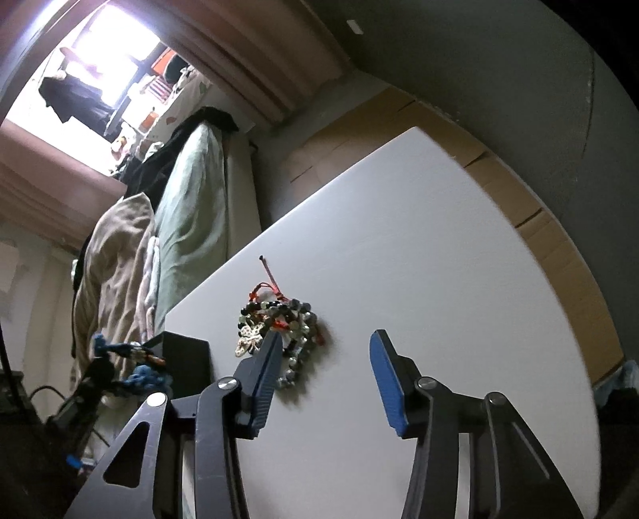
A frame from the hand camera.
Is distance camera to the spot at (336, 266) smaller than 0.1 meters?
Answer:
no
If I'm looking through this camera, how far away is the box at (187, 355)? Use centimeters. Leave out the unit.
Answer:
22.2
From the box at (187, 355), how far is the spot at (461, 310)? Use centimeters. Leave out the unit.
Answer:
25.1
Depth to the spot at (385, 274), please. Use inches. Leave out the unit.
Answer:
6.4
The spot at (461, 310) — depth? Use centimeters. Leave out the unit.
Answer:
12.7
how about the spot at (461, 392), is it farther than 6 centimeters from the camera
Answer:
yes
